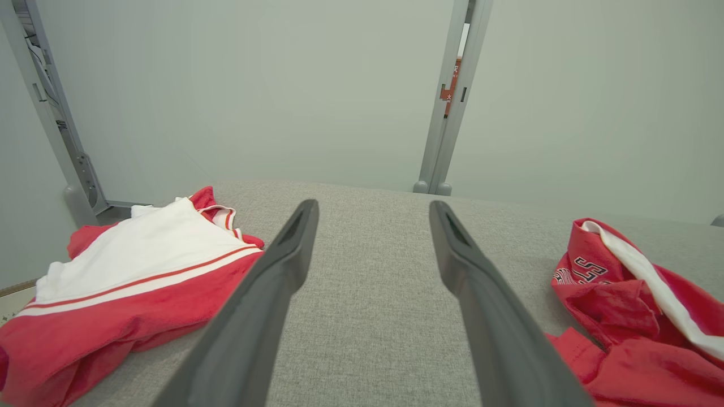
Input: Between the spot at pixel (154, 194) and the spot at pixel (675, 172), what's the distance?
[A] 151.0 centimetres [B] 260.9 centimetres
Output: [A] 151.0 centimetres
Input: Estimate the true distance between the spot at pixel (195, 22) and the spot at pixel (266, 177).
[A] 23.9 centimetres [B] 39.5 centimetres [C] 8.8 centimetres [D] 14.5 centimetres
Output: [B] 39.5 centimetres
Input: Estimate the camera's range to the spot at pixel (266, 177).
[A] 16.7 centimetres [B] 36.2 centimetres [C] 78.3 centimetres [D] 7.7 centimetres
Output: [C] 78.3 centimetres
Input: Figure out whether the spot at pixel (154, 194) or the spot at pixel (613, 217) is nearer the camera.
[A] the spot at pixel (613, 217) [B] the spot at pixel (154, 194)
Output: [A] the spot at pixel (613, 217)
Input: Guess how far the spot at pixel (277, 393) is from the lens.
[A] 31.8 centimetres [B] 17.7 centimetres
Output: [B] 17.7 centimetres
